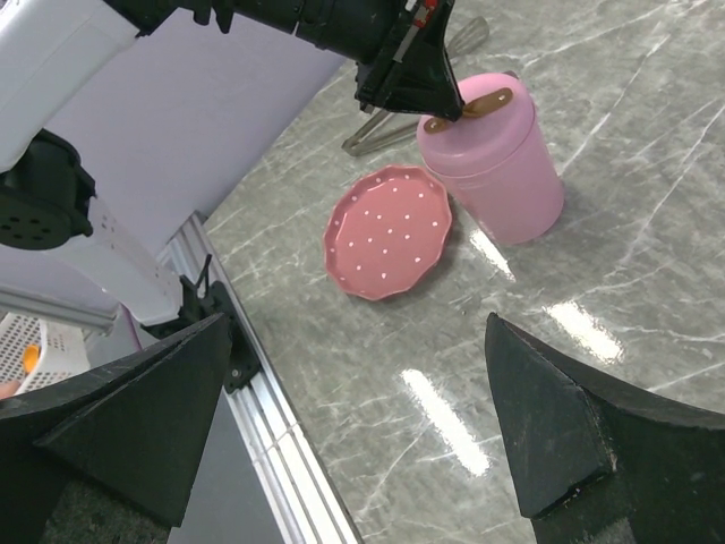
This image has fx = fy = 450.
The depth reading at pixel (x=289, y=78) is 81 centimeters.
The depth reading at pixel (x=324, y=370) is 60 centimeters.
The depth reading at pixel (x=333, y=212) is 65 centimeters.
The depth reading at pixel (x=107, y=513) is 8 centimeters.
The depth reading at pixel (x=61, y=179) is 39 centimeters.
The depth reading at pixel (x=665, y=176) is 46 centimeters.
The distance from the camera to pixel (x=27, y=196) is 36 centimeters.
